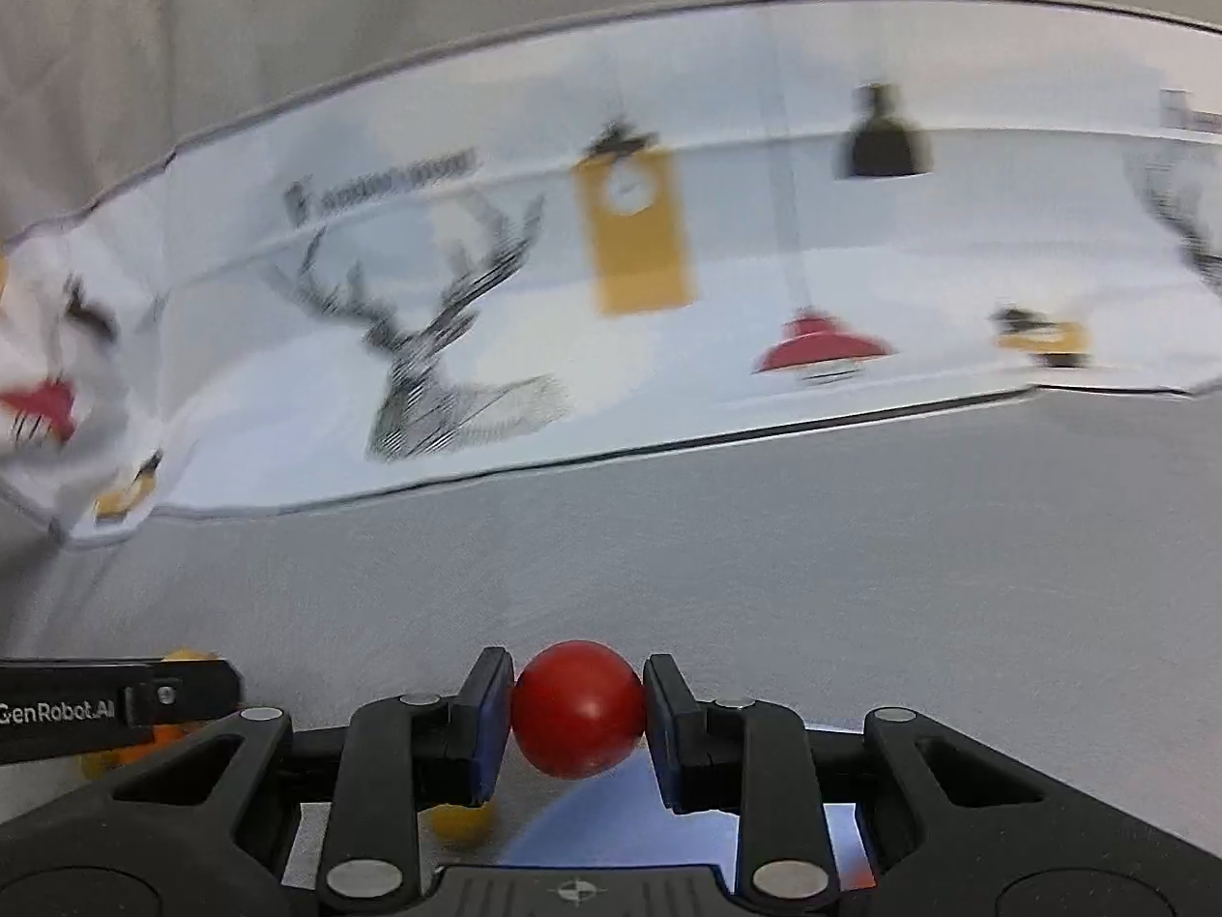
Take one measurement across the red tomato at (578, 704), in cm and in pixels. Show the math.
Actual size ≈ 2.6 cm
Opposite edges: (578, 640), (578, 778)
Size in the image = 778 - 640 = 138 px
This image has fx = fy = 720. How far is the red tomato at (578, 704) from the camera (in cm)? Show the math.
Distance from the camera = focal length * actual size / size in the image = 720 * 2.6 / 138 = 13.6 cm
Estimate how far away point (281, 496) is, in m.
0.405
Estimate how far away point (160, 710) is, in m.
0.164
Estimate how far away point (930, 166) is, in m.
0.385
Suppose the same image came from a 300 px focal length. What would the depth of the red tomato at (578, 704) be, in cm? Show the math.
Distance from the camera = focal length * actual size / size in the image = 300 * 2.6 / 138 = 5.7 cm
